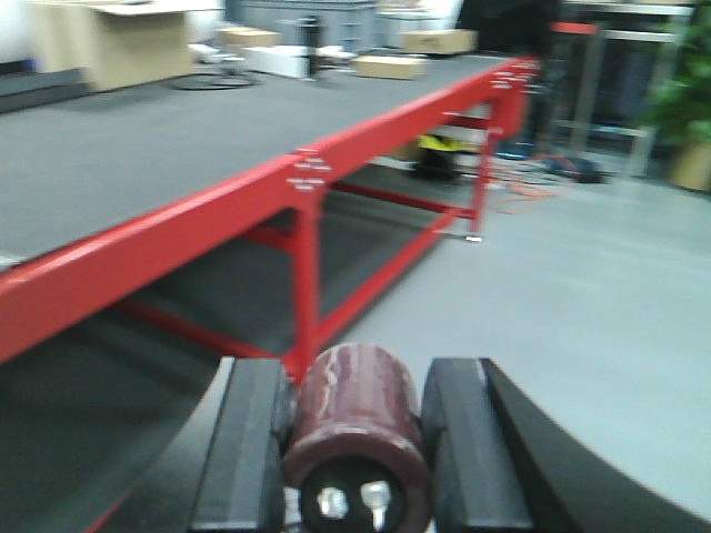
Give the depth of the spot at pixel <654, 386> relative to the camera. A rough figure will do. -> ~162 centimetres
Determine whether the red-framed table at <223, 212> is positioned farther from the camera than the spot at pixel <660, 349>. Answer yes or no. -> No
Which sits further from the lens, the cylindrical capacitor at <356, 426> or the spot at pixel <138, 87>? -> The spot at pixel <138, 87>
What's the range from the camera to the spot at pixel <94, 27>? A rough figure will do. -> ~159 centimetres
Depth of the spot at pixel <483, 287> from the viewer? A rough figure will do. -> ~212 centimetres
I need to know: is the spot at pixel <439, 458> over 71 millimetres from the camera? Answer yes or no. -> Yes
